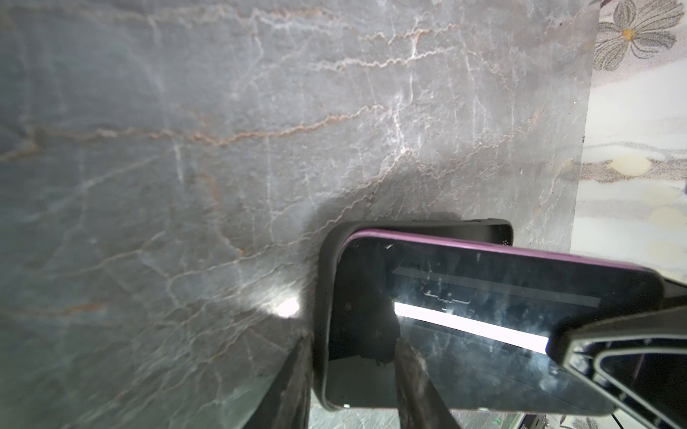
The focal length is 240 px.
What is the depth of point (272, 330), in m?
0.09
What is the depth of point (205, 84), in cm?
6.8
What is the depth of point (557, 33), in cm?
25.3
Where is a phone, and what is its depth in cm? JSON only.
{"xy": [478, 301], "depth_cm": 10.2}
